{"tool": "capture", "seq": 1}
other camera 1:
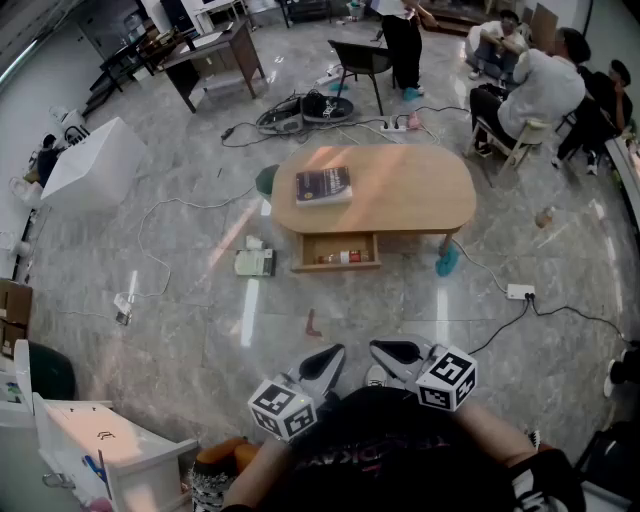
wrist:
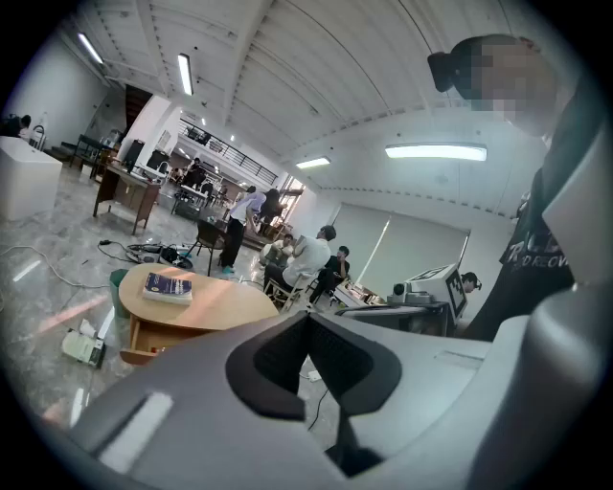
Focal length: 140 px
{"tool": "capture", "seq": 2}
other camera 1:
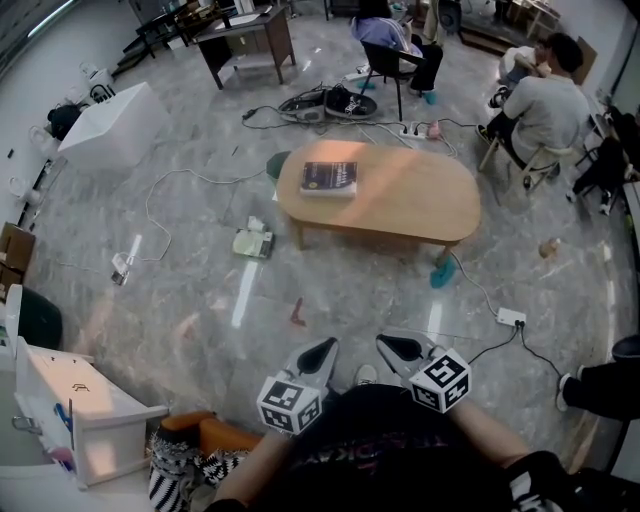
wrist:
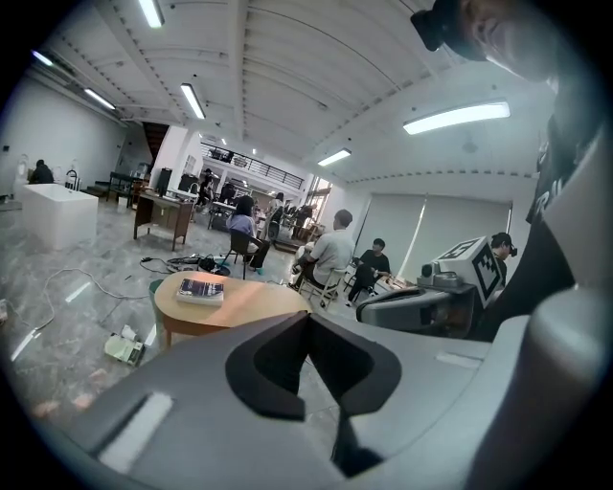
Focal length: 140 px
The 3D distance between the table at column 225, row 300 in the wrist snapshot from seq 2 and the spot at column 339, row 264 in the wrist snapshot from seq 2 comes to 1.19 m.
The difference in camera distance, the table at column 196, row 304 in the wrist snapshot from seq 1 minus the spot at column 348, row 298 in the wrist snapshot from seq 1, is -2.45 m.
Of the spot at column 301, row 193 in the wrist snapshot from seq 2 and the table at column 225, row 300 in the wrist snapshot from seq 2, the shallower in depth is the table at column 225, row 300 in the wrist snapshot from seq 2.
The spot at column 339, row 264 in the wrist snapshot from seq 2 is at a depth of 1.58 m.
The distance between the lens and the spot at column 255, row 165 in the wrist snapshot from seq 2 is 5.26 m.
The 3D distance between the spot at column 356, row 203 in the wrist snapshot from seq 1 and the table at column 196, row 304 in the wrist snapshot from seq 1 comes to 4.16 m.
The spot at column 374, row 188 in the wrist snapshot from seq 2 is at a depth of 3.87 m.
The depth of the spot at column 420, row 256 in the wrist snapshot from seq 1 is 2.56 m.
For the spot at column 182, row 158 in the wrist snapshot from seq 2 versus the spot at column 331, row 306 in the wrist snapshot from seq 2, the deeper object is the spot at column 182, row 158 in the wrist snapshot from seq 2.
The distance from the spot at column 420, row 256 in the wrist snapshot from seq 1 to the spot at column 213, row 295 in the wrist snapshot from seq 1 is 3.47 m.
